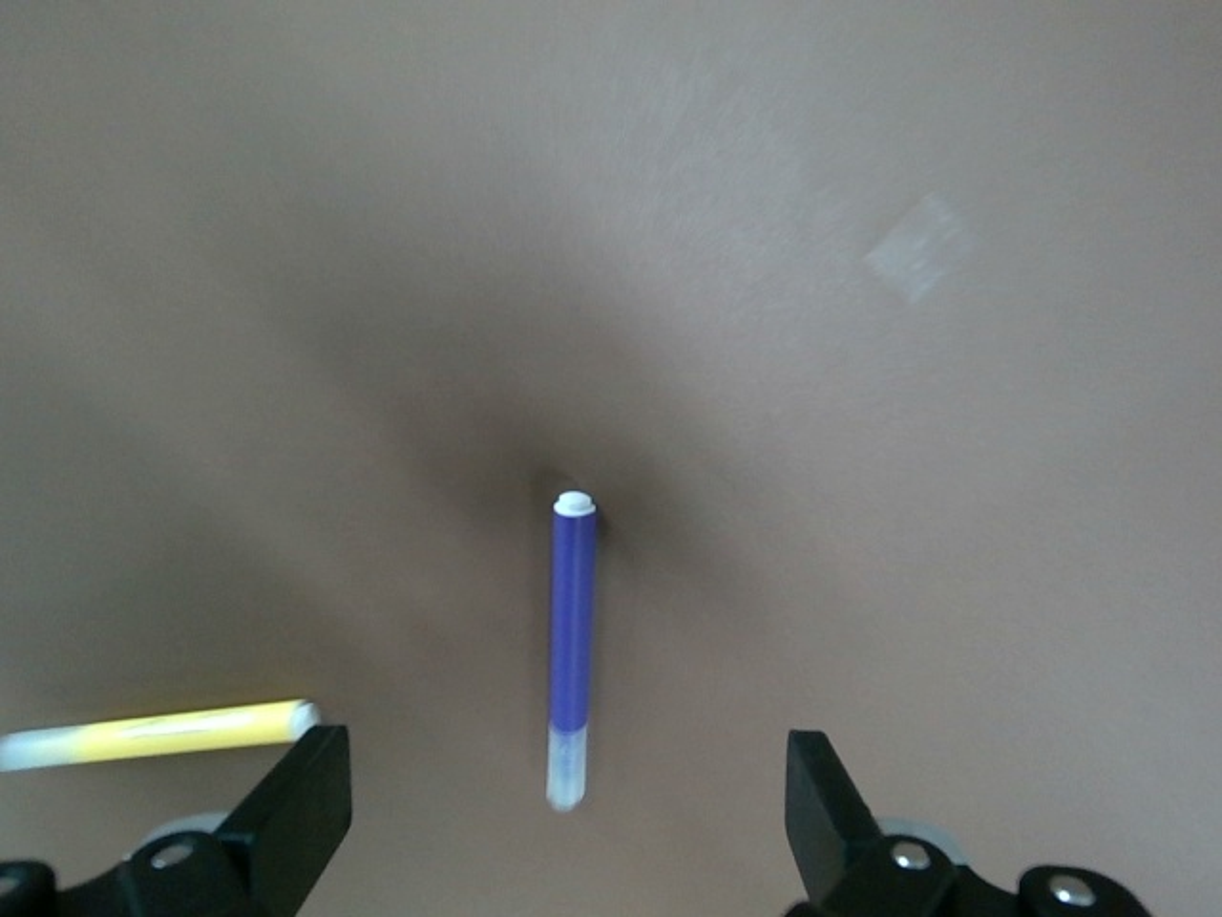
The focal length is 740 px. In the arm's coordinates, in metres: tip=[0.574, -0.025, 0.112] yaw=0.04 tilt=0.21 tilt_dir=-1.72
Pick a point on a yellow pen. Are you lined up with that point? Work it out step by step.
Yellow pen: at (260, 725)
Where the gripper would land: (601, 539)
Offset right in the image ~ -0.141 m
Offset up in the image ~ -0.077 m
Image right, in the arm's axes = (cos(yaw), sin(yaw)) = (cos(0.04), sin(0.04)) = (0.999, 0.040)
Image up, in the arm's axes = (-sin(yaw), cos(yaw)) = (-0.040, 0.999)
Move = offset right * image right + offset up * image up = -0.141 * (0.999, 0.040) + (-0.077) * (-0.040, 0.999) = (-0.138, -0.083) m
Target = tip + move = (0.574, -0.025) + (-0.138, -0.083) = (0.436, -0.108) m
Distance to move = sqrt((-0.138)**2 + (-0.083)**2) = 0.161 m
Lined up (within 0.02 m)? 0.161 >= 0.02, so no
